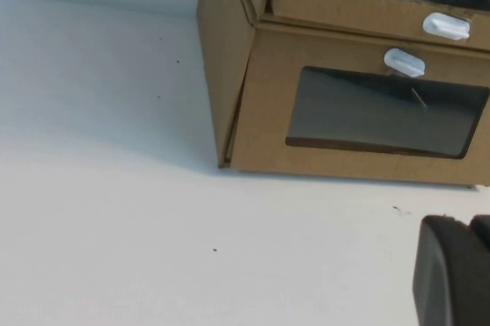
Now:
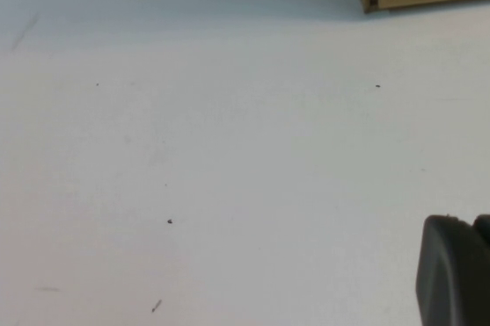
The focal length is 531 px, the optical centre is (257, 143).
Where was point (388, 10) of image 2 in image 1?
[238, 170]
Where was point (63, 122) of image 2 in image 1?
out of view
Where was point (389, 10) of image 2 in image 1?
[239, 170]
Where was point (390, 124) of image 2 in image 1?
[216, 293]
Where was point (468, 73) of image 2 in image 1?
[291, 249]
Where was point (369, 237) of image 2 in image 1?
out of view
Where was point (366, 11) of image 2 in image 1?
[220, 166]
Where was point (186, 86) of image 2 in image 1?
[29, 217]
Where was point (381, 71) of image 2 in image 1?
[220, 233]
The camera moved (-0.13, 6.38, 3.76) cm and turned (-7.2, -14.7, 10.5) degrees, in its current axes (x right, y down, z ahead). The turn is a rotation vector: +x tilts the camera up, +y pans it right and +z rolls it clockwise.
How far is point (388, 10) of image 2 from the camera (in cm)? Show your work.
Match in image 1: (238, 170)
Lens distortion: small
With the camera's turn undone = (238, 170) rotated by (7.2, 14.7, -10.5) degrees = (375, 93)
Parallax in y = 93 - 10 = 83 px
Pixels from centre = 93 - 143 = -50 px
Depth = (focal length * move down - pixels from centre * move ahead) / parallax = (531 * 6.38 - (-50) * 3.76) / 83 = (3387.78 - (-188)) / 83 = 3575.78 / 83 = 43.1 cm
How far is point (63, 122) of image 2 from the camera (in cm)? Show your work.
Match in image 1: out of view, so can't triangulate
Estimated depth: about 36.3 cm
